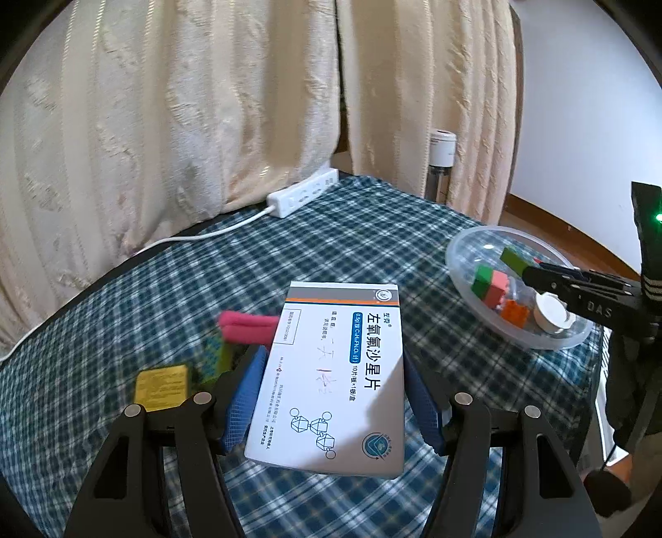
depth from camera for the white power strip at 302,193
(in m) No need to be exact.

0.47

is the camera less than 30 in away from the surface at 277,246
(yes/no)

yes

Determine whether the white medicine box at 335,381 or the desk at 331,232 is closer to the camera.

white medicine box

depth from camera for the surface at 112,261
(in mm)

363

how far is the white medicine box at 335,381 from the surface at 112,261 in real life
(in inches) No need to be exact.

20

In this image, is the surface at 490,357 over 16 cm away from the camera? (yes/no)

yes

